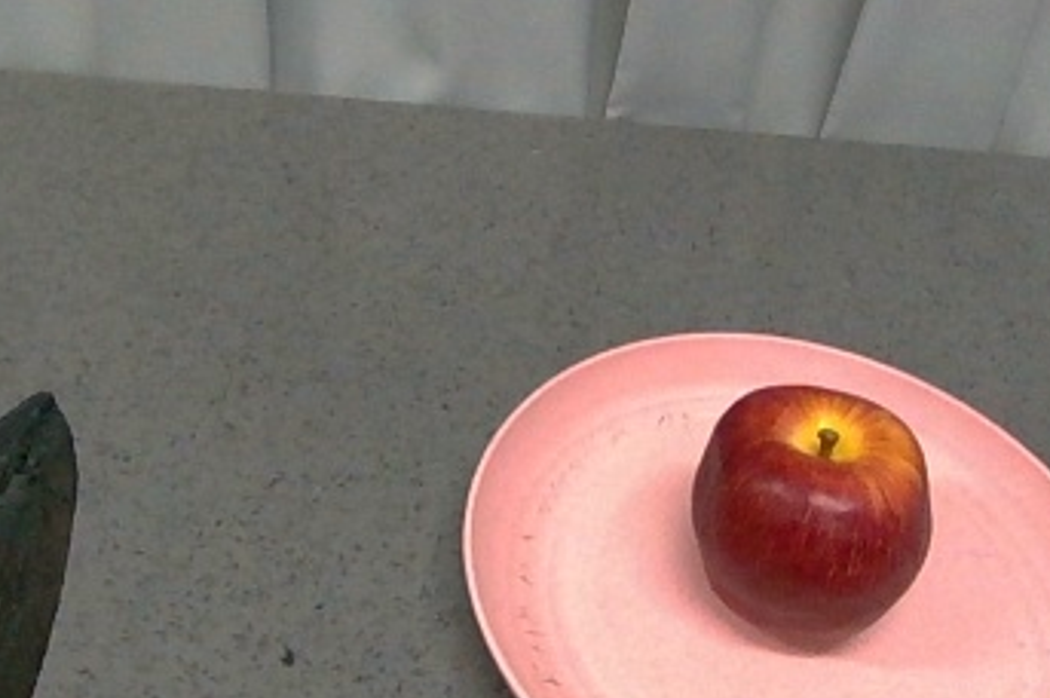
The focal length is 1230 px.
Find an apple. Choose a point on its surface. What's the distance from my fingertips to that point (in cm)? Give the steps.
Where the fingertips would meet: at (580, 433), depth ~ 10.2 cm
Apple: at (809, 491), depth ~ 37.8 cm
Ahead = object depth - fingertip depth = 37.8 - 10.2 = 27.6 cm
Right of the fingertips ~ 9.9 cm
Down from the fingertips ~ 6.8 cm
Distance = sqrt(ahead**2 + right**2 + down**2) = sqrt(27.6**2 + 9.9**2 + 6.8**2) = 30.1 cm
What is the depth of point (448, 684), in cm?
40.0
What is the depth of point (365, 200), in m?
0.641
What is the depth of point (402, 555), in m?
0.445
